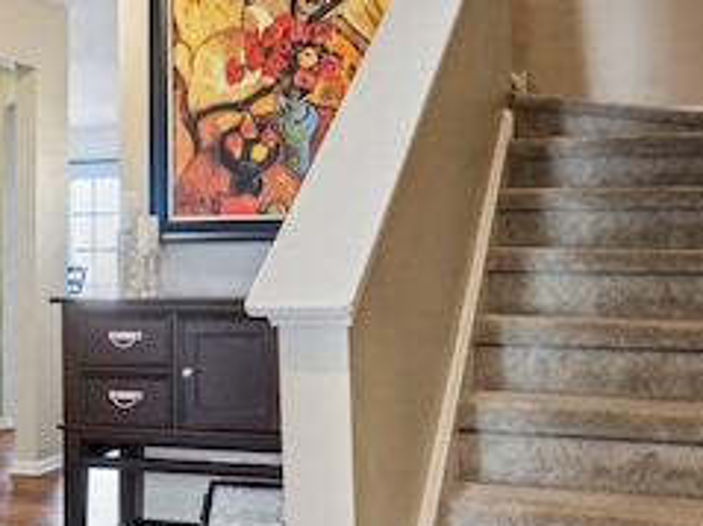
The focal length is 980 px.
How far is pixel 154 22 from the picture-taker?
153 inches

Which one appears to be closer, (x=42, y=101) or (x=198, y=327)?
(x=198, y=327)

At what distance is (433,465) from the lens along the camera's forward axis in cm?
214

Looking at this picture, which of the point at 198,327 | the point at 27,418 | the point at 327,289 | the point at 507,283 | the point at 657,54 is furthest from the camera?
the point at 27,418

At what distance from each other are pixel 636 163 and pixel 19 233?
3465 millimetres

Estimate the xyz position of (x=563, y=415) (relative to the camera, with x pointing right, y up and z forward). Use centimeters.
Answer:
(48, -35, 228)

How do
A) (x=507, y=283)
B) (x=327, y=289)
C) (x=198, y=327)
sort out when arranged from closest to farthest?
1. (x=327, y=289)
2. (x=507, y=283)
3. (x=198, y=327)

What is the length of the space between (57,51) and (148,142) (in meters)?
1.85

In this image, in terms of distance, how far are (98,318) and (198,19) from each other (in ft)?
4.15

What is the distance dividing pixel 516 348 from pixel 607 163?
909 mm

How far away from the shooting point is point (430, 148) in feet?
7.36

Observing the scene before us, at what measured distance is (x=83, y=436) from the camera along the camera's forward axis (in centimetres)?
341

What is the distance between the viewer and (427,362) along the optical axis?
215cm

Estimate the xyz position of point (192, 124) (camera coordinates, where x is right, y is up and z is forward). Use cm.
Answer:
(-63, 54, 382)

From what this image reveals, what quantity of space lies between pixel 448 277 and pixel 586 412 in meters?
0.45

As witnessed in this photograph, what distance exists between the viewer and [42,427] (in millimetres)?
5125

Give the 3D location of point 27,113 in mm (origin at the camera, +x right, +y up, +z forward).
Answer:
(-1731, 799, 5151)

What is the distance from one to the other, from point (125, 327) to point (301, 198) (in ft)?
5.56

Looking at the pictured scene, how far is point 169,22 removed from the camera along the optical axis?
386 cm

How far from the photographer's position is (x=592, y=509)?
6.86 ft

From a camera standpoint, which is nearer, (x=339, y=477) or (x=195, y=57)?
(x=339, y=477)

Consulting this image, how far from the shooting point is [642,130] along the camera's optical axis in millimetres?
3523
